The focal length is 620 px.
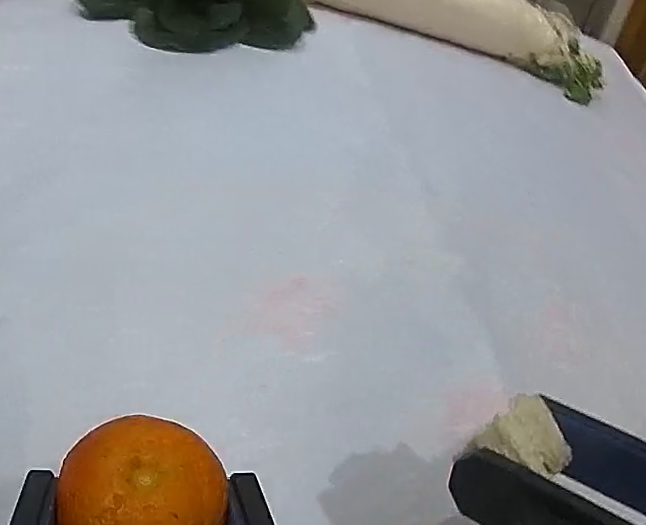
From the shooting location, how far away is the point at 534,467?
14.6 centimetres

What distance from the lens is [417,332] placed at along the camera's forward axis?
0.889 feet

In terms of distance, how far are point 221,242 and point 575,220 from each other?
0.25 m

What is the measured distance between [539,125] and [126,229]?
0.36 metres

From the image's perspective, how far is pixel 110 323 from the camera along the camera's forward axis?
0.736 ft

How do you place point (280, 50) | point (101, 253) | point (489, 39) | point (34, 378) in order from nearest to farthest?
point (34, 378) < point (101, 253) < point (280, 50) < point (489, 39)

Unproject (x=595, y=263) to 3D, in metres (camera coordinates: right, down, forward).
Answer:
(0.174, -0.005, 0.363)

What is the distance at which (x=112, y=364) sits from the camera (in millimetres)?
212

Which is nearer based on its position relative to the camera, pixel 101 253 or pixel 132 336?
pixel 132 336

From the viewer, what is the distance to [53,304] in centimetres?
22.2

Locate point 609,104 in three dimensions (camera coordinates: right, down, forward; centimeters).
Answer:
(31.3, -17.0, 59.2)

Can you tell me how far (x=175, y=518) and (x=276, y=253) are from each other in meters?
0.19

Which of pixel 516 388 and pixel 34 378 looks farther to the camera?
pixel 516 388

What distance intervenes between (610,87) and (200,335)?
0.61 m

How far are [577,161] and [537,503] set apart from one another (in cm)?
38.2

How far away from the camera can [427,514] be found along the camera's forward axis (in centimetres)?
20.9

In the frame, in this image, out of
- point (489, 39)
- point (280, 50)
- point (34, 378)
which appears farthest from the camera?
point (489, 39)

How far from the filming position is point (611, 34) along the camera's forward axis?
0.78 metres

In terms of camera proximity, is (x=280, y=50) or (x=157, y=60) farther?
(x=280, y=50)

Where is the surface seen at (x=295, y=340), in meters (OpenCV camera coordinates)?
(-0.011, 0.031, 0.246)

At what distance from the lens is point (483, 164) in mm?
398

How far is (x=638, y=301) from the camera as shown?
35.3cm

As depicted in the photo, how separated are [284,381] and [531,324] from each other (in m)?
0.14
